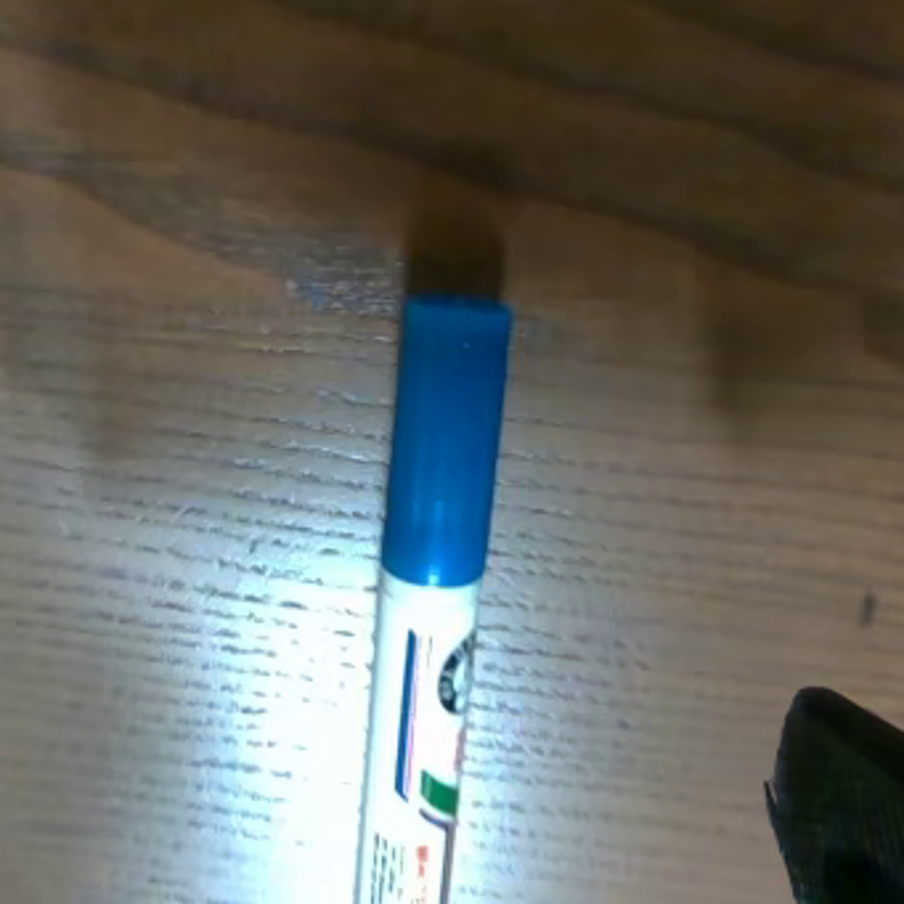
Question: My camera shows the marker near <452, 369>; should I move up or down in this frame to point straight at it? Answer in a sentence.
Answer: In my own camera frame, to point at the marker near <452, 369> I have to go up.

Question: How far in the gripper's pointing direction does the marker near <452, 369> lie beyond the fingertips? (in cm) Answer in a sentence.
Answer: To be level with the marker near <452, 369>, the gripper must still advance 3.2 cm.

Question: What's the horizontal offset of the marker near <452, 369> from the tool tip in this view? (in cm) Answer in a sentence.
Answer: I need to move sideways to line up with the marker near <452, 369>, and the move is 1.3 cm right.

